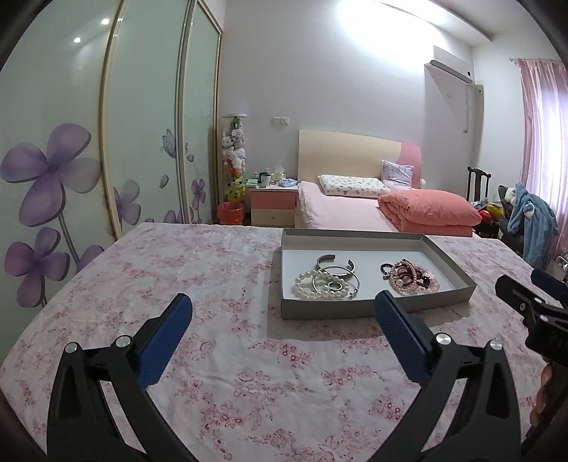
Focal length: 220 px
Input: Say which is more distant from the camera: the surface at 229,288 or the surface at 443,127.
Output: The surface at 443,127.
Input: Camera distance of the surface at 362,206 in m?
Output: ~1.68 metres.
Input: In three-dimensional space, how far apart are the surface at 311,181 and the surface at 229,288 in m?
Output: ~2.09 metres.
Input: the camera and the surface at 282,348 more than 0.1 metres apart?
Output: Yes.
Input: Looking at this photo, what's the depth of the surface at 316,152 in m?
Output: ~2.17 metres.
